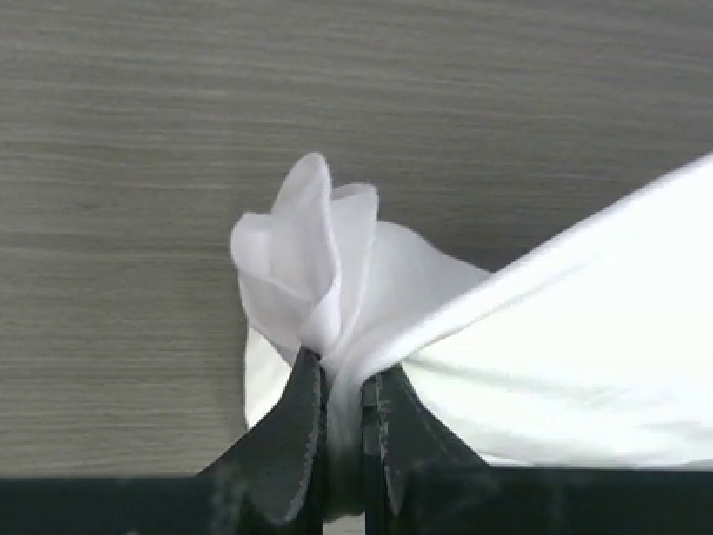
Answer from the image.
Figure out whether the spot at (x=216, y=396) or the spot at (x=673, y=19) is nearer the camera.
The spot at (x=216, y=396) is nearer.

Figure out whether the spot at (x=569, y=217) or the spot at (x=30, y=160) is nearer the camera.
The spot at (x=30, y=160) is nearer.

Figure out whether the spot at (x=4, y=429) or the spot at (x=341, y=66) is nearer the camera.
The spot at (x=4, y=429) is nearer.

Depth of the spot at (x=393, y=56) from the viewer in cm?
38.7 cm from the camera.

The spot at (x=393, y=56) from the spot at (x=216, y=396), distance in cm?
About 21.0 cm.

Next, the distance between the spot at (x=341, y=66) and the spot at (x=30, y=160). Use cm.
Roughly 16.8 cm.

